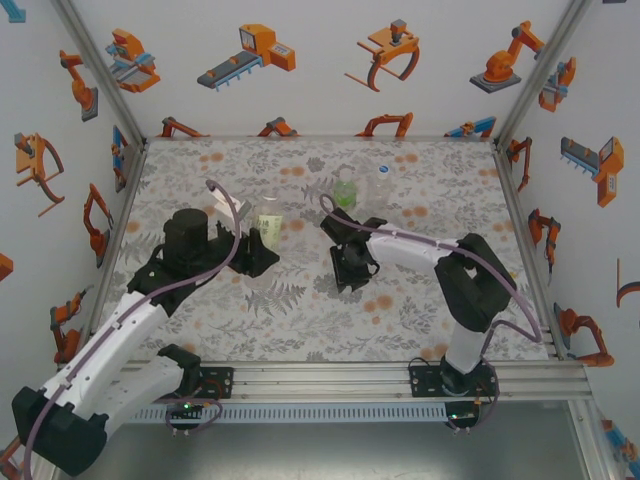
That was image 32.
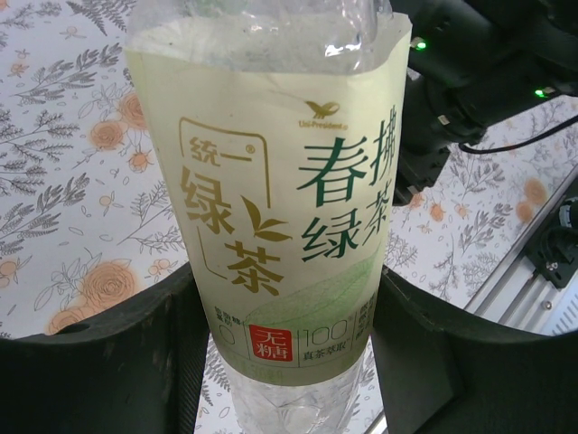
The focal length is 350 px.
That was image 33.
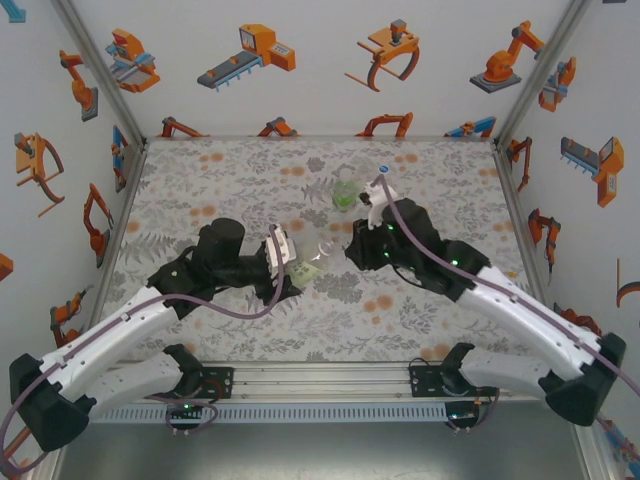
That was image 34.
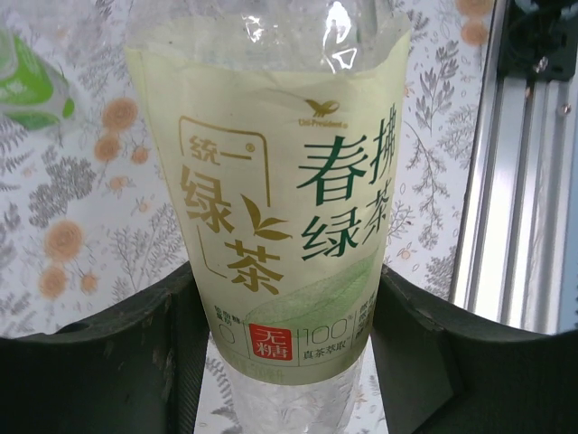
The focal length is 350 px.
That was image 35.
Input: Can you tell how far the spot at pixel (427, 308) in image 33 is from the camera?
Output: 0.090 meters from the camera.
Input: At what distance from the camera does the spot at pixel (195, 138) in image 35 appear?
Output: Estimated at 0.067 meters.
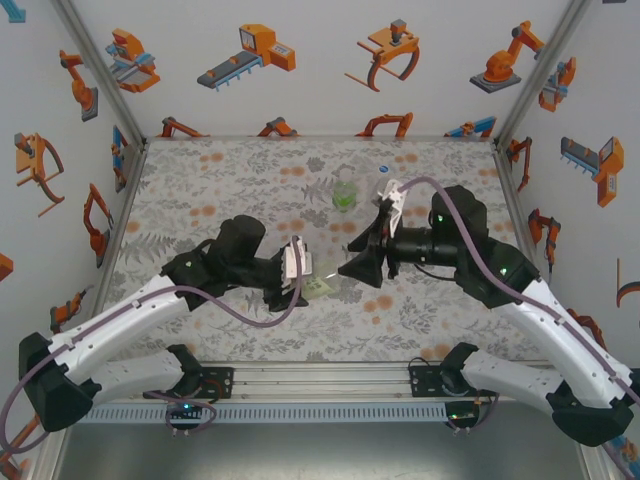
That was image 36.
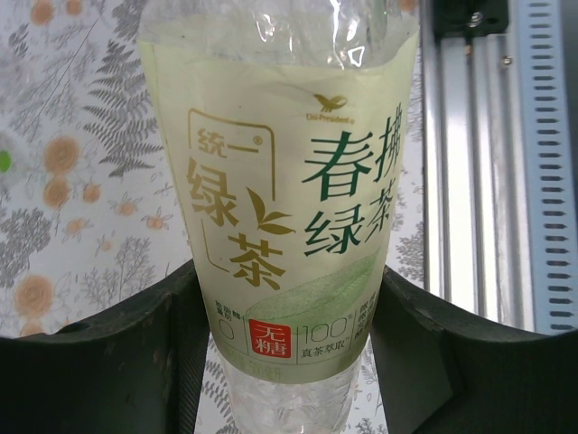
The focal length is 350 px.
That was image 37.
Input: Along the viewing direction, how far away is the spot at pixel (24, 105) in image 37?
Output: Close to 0.386 meters.
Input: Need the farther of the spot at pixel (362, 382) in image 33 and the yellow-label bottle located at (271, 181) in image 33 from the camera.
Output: Farther: the spot at pixel (362, 382) in image 33
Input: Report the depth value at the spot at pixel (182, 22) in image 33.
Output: I'd estimate 0.066 meters.
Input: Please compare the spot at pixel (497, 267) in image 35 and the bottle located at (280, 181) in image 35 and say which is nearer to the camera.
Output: Should be the bottle located at (280, 181) in image 35.
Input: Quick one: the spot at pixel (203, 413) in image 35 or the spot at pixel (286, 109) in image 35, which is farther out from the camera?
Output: The spot at pixel (203, 413) in image 35 is further away.
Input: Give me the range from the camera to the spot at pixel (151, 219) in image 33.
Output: The camera is 0.325 meters from the spot at pixel (151, 219) in image 33.
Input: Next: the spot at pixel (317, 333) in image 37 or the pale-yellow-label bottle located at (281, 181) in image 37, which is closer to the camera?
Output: The pale-yellow-label bottle located at (281, 181) in image 37 is the nearer one.
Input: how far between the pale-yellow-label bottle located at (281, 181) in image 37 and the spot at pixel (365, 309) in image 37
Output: Around 0.054 meters.
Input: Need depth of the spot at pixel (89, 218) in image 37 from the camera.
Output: The spot at pixel (89, 218) in image 37 sits about 0.359 meters away.
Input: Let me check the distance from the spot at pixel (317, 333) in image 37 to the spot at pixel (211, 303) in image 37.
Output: About 0.032 meters, straight-line.
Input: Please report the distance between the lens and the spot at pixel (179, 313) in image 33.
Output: 0.097 meters from the camera.
